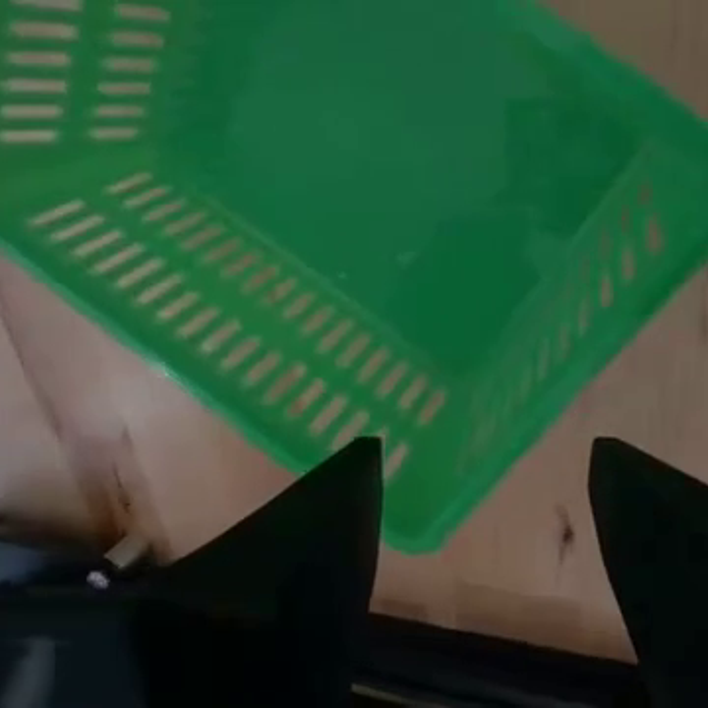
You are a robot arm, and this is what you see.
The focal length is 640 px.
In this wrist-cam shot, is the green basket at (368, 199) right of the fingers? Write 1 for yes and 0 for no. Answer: 0
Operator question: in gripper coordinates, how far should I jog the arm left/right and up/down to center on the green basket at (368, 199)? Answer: The gripper should go 3.0 cm left and 3.6 cm up.
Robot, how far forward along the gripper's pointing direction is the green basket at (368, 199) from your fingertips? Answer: Still 9.4 cm.
